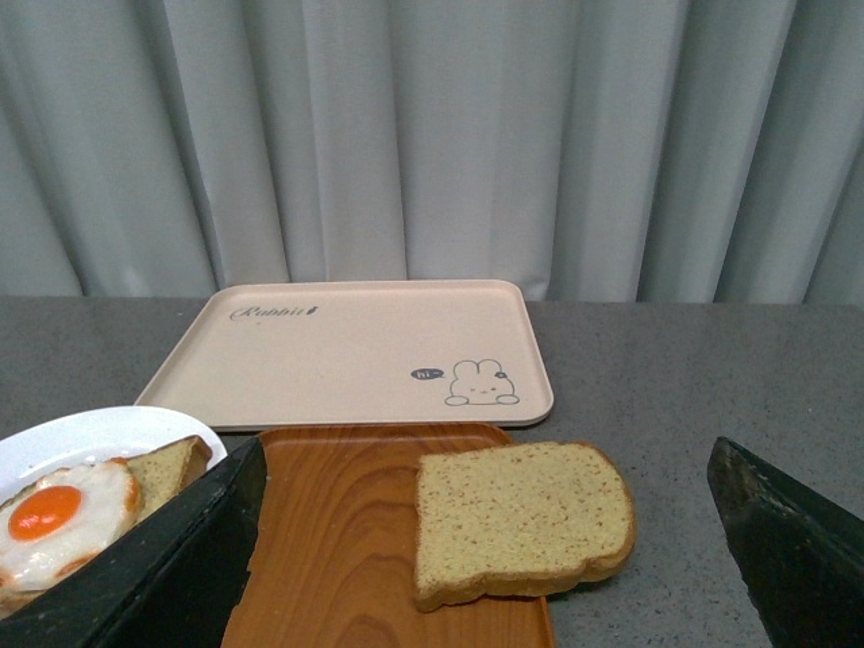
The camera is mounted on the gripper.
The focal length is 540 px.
Tell me which way, left or right, the TCP should go for the round white plate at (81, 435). left
How far is the brown wood-grain tray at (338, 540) from the fingertips, broken down into sideways, up-down and forward-back? left 7.3 cm, down 23.8 cm, forward 16.8 cm
Looking at the image, does the fried egg sit to the right of the end effector? no
How far is it, along the gripper's heading, from the fingertips to the round white plate? 25.2 cm
Depth estimate for the fried egg, please. 32.6 cm
